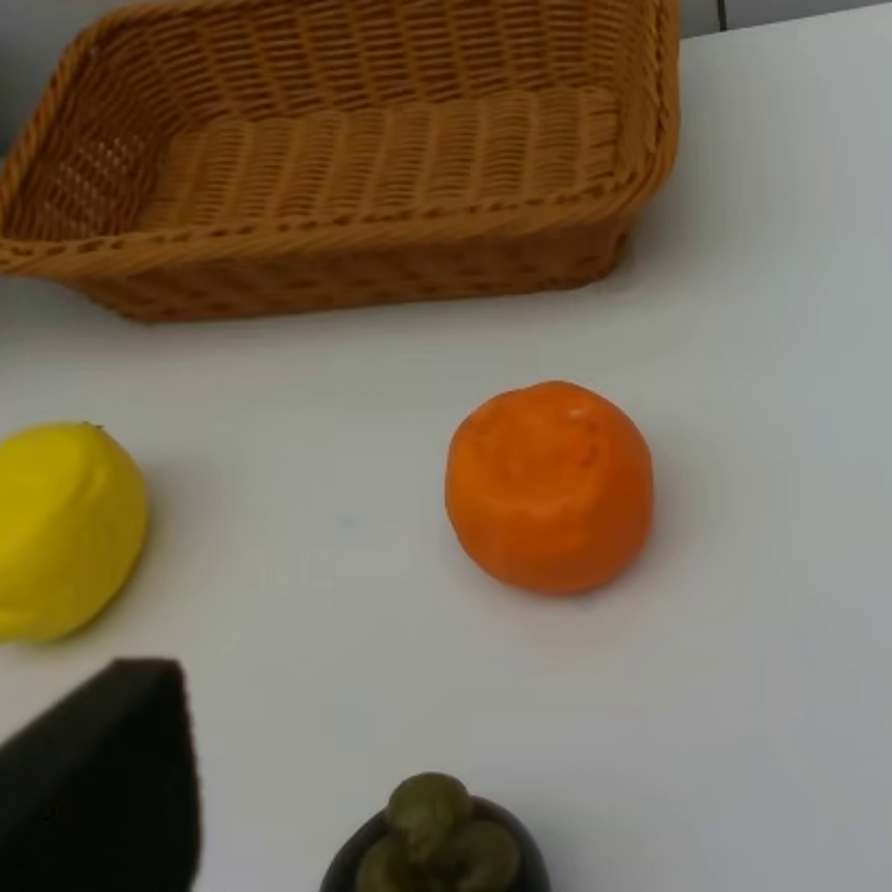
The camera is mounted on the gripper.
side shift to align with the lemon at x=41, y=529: Left by 19.2 cm
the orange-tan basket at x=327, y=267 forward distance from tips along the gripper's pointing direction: 40.3 cm
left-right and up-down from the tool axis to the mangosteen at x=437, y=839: Left by 4.7 cm, down by 16.2 cm
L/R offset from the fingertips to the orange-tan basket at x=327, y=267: Left by 11.4 cm
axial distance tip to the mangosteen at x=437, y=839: 16.7 cm
